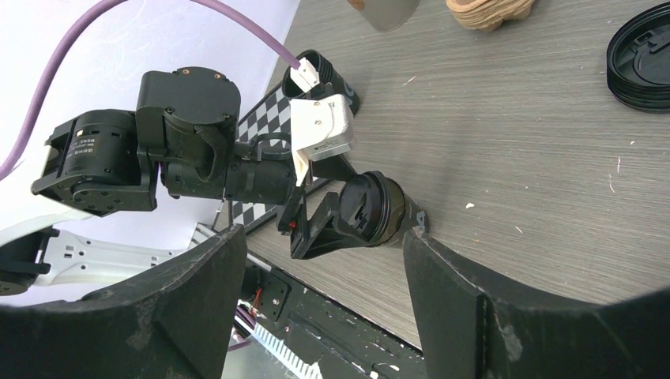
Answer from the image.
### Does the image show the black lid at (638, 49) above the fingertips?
Yes.

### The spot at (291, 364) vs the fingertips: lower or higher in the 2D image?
The spot at (291, 364) is lower in the 2D image.

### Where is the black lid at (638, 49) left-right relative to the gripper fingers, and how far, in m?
Close to 0.300 m right.

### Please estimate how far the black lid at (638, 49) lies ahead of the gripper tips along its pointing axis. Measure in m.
Roughly 0.232 m ahead of the tips.

